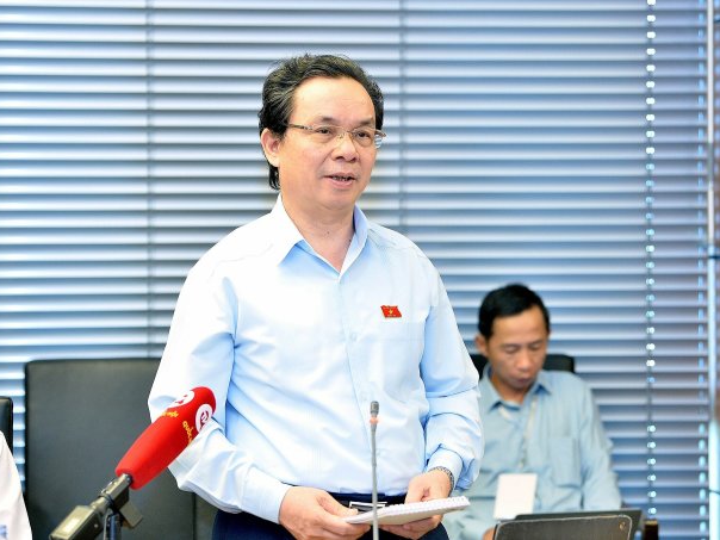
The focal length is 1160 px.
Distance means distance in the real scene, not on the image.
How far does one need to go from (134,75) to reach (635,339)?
203 cm

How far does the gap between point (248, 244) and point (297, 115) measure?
296 millimetres

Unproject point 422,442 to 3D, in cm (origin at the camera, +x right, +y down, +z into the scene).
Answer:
(13, 37, 249)

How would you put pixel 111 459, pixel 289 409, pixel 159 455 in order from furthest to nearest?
pixel 111 459 > pixel 289 409 > pixel 159 455

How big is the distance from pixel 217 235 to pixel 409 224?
68 centimetres

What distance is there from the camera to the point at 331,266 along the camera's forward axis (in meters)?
2.49

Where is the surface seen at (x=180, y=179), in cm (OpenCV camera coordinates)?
(-63, -32, 409)

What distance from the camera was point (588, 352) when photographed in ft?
14.0

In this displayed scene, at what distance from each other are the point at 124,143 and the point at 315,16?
806 millimetres

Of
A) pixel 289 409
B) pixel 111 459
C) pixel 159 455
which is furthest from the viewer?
pixel 111 459

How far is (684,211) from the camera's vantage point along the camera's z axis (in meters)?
4.23

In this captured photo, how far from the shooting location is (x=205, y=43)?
13.4 feet

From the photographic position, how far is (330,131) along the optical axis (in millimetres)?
2415

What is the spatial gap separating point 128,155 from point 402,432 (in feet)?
6.57

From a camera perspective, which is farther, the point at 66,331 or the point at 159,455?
the point at 66,331

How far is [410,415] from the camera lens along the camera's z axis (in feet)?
8.07

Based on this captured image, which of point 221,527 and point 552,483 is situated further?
point 552,483

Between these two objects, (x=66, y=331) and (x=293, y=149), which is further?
(x=66, y=331)

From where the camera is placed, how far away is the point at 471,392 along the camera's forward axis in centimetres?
264

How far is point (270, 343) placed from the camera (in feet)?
7.81

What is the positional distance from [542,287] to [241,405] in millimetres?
2064

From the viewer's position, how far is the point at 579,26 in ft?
13.8

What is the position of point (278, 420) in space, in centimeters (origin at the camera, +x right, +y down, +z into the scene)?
(-17, 31, 237)
